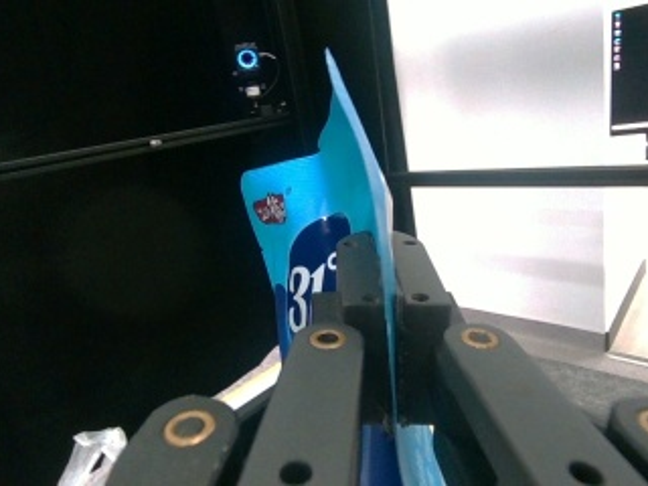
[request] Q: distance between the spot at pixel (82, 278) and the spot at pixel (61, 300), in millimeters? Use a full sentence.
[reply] The spot at pixel (61, 300) lies at a distance from the spot at pixel (82, 278) of about 72 millimeters.
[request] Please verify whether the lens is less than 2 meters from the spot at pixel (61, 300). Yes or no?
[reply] Yes
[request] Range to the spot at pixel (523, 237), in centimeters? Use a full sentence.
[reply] The spot at pixel (523, 237) lies at roughly 165.4 centimeters from the camera.
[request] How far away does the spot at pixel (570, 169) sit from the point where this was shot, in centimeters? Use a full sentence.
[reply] In camera coordinates, the spot at pixel (570, 169) has a depth of 95.3 centimeters.
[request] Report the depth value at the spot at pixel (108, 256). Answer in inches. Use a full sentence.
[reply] In this image, the depth of the spot at pixel (108, 256) is roughly 48.1 inches.
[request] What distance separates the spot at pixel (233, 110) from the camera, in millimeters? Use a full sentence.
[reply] From where the picture was taken, the spot at pixel (233, 110) is about 1420 millimeters away.
